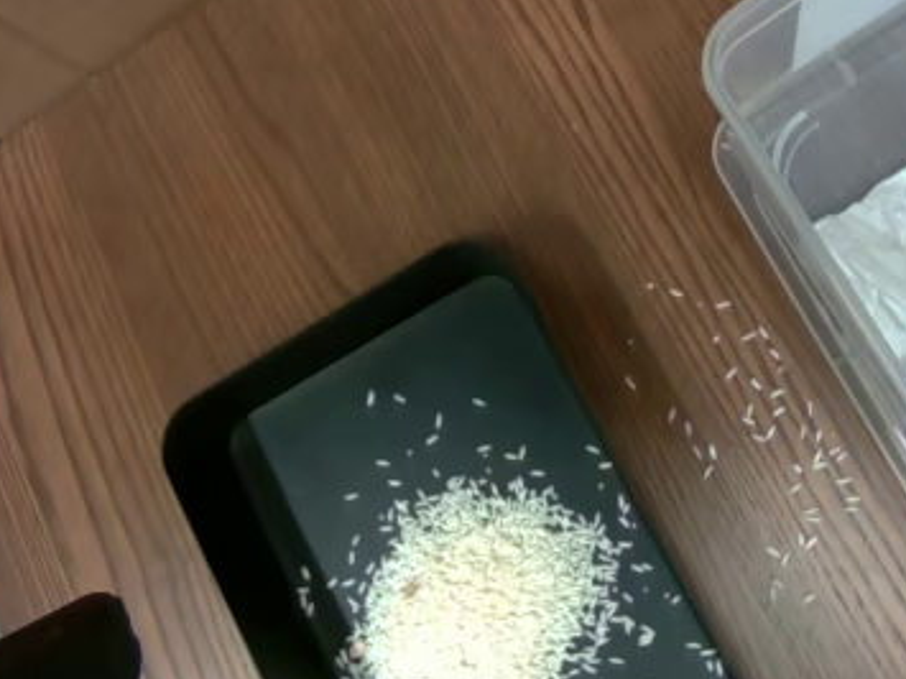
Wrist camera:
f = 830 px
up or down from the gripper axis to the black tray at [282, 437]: down
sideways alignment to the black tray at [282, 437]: 126 millimeters to the left
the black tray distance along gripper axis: 277 millimeters
